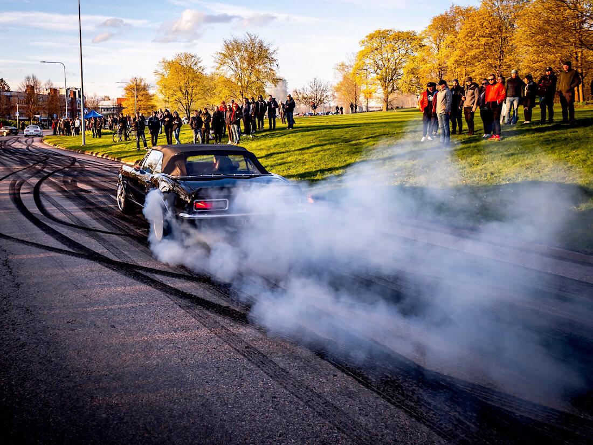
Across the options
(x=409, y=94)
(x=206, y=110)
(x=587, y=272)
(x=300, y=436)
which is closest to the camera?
(x=300, y=436)

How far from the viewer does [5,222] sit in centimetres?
734

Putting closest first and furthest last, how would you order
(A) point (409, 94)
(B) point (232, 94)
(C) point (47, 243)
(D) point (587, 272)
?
(D) point (587, 272), (C) point (47, 243), (B) point (232, 94), (A) point (409, 94)

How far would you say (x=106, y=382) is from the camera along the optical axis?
2748 millimetres

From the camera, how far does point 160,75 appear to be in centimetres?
5344

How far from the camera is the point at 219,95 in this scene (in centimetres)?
5191

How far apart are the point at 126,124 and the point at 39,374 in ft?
96.6

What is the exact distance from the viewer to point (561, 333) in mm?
3449

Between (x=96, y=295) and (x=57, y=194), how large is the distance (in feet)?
24.4

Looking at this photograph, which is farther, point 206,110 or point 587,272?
point 206,110

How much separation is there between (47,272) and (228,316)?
2.44 m

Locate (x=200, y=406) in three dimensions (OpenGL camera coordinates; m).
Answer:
(-0.55, -1.05, -2.51)

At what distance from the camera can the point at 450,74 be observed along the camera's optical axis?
38.8 m

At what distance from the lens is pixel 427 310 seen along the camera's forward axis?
3.88m

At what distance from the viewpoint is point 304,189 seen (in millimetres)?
10383

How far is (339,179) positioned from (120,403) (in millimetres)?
8745

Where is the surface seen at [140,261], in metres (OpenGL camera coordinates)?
(-1.84, -0.47, -5.23)

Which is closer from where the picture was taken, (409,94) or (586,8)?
(586,8)

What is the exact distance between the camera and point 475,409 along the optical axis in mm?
2508

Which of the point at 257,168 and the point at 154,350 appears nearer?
the point at 154,350

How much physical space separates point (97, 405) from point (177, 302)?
153 cm

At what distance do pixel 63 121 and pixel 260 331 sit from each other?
176 feet

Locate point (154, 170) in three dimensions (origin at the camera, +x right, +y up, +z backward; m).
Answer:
(-2.04, 0.75, -6.37)
